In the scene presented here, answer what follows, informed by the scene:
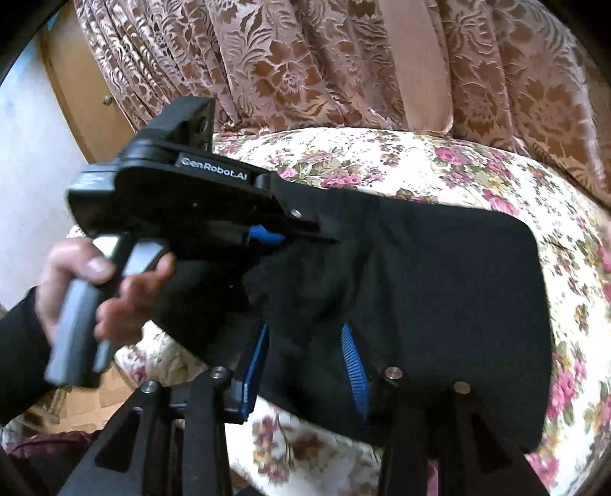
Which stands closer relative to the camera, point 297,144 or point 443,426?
point 443,426

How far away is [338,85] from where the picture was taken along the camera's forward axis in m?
0.414

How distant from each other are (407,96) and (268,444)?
58.0 centimetres

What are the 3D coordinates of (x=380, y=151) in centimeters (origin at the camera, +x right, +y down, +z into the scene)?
(13.5, -20.2, 36.5)

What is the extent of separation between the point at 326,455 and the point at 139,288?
15.9 cm

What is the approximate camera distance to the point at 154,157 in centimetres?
8.5

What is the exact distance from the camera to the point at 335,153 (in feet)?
1.277

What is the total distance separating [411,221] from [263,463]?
0.730 ft

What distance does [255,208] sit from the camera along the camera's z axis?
13.1cm

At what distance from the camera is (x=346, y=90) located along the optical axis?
41.2cm

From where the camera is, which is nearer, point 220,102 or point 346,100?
point 346,100

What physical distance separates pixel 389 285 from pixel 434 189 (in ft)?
0.723

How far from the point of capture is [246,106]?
52.3cm

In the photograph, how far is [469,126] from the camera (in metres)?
0.354

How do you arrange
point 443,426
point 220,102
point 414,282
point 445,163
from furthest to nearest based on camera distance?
point 220,102
point 445,163
point 414,282
point 443,426

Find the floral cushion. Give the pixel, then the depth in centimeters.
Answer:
(382, 160), 34.8 centimeters

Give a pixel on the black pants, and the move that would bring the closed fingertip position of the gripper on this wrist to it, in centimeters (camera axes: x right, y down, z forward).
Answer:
[439,275], offset (9.3, -3.0, 1.4)

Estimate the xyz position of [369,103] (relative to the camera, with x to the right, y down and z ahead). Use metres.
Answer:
(0.142, -0.352, 0.406)

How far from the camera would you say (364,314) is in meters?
0.146
